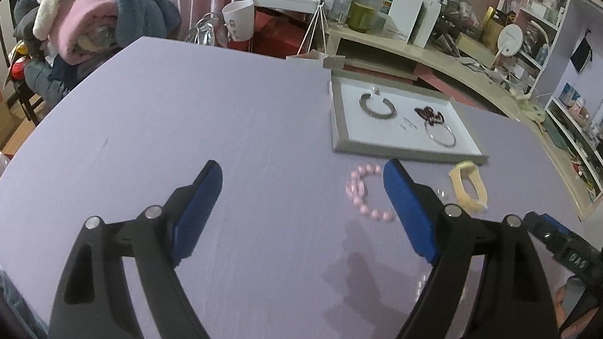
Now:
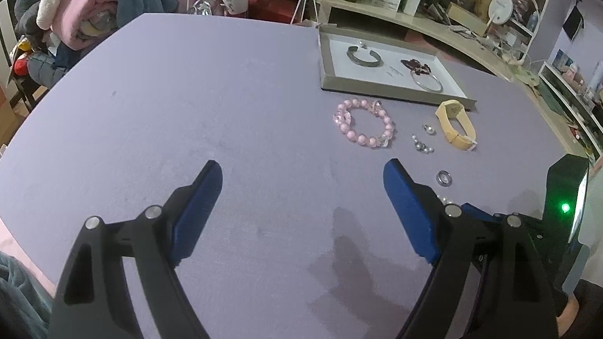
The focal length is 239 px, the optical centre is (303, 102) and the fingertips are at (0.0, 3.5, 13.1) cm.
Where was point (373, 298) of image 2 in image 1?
out of view
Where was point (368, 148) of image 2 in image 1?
[381, 222]
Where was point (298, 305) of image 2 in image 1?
out of view
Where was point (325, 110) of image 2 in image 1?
[337, 178]
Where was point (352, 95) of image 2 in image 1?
[365, 158]
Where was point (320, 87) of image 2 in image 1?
[332, 149]
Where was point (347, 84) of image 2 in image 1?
[361, 147]
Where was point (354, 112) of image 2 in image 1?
[368, 180]
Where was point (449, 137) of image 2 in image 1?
[462, 203]
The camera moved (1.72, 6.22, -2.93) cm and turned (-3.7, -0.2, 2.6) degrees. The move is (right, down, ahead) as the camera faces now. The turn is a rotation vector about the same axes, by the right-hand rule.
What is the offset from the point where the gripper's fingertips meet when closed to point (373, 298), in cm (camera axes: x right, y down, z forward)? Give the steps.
Match in image 1: out of view, so can't triangulate
Depth ≈ 14.2 cm
Right of the camera ≈ 5.8 cm
Down from the camera ≈ 16.4 cm
From the fingertips = (right, down, depth) - fingertips = (5.8, 16.4, 14.2) - (0.0, 3.5, 13.1) = (5.8, 12.9, 1.1) cm
Between the fingers? no
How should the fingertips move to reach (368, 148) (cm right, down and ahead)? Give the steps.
Match in image 1: (381, 222)
Lens distortion: too large to triangulate
Depth ≈ 27.4 cm
Right of the camera ≈ 7.8 cm
Down from the camera ≈ 5.5 cm
From the fingertips = (right, down, depth) - fingertips = (7.8, 5.5, 27.4) - (0.0, 3.5, 13.1) = (7.8, 2.0, 14.3) cm
Between the fingers? no
